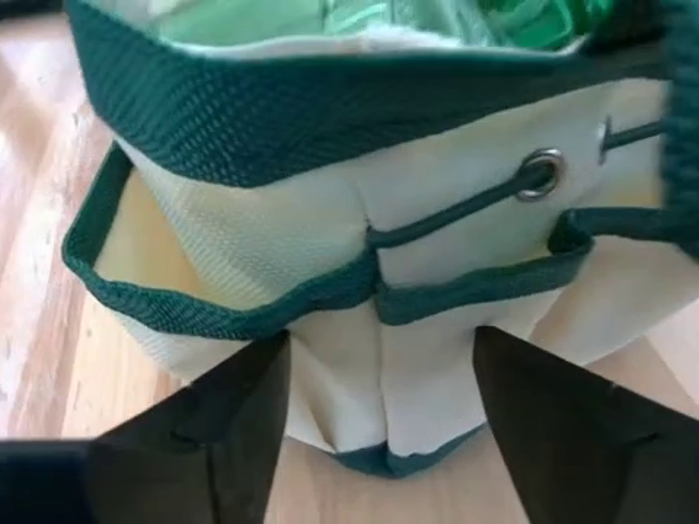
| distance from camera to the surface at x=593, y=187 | 9.1cm. |
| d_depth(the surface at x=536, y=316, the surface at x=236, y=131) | 4.3cm. |
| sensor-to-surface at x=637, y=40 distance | 7.3cm. |
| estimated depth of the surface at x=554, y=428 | 7.5cm. |
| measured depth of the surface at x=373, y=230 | 8.2cm. |
